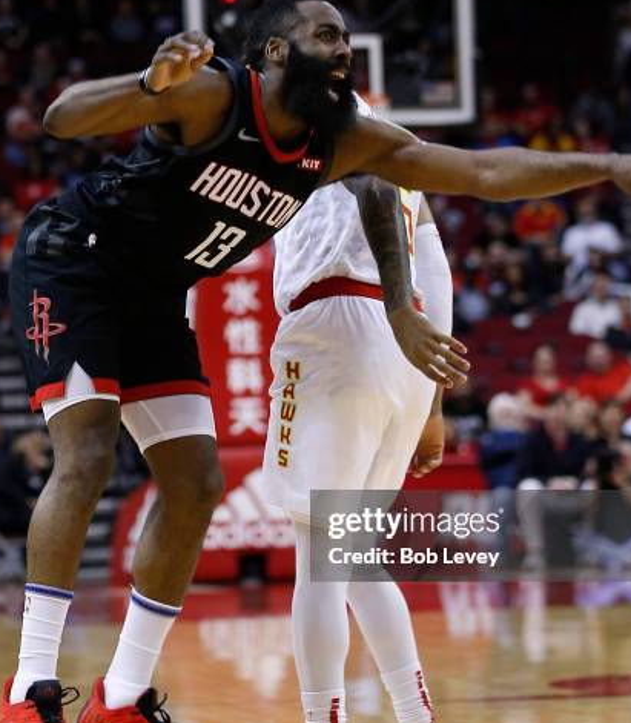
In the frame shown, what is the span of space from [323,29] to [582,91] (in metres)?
20.0

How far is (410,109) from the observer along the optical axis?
14.0 m

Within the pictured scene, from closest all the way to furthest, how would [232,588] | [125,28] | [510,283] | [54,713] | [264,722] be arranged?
[54,713] → [264,722] → [232,588] → [510,283] → [125,28]

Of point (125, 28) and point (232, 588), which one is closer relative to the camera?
point (232, 588)

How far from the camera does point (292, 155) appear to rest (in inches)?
195

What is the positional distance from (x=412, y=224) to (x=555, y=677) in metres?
3.54

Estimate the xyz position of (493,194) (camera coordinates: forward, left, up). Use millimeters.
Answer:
(4940, -501, 471)

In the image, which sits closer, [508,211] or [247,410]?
[247,410]

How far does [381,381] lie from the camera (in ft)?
17.6

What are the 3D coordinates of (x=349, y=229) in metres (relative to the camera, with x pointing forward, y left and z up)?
(5.46, -0.11, 0.41)

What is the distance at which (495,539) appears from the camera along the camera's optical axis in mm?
7448

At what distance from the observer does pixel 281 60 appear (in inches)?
195

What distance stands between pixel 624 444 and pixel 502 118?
846cm

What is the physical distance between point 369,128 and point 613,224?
51.6 feet

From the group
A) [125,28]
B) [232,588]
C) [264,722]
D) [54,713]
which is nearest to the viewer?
[54,713]

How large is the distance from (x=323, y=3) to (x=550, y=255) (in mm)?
14651

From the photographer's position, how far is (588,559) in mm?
14211

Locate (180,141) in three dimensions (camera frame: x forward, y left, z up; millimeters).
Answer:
(4868, 376, 610)

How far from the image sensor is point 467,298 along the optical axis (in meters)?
18.9

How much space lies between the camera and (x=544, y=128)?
21752mm

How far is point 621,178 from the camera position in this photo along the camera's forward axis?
183 inches

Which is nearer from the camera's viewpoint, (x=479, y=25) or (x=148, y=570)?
(x=148, y=570)

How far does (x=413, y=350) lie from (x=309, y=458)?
56cm
